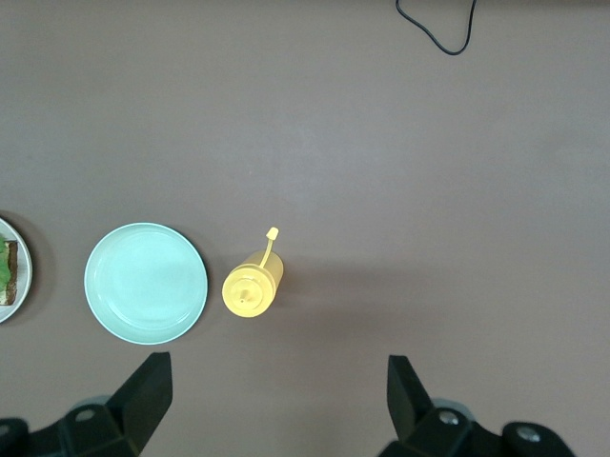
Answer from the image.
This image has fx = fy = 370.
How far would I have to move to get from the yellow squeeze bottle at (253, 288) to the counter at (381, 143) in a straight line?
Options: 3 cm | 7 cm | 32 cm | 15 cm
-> 32 cm
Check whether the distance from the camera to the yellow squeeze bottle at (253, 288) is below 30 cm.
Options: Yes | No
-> No
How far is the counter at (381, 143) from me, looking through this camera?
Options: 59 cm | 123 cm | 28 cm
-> 59 cm
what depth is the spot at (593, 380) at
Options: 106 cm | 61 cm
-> 61 cm
